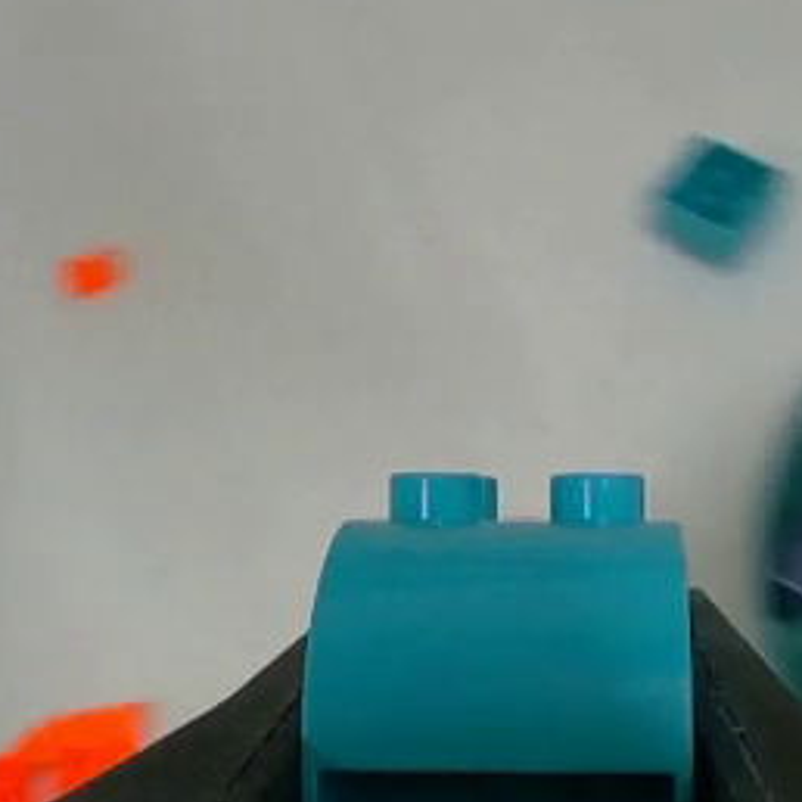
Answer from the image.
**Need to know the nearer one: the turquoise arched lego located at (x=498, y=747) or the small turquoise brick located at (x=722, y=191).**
turquoise arched lego

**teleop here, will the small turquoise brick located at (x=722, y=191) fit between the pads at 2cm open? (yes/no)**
No.

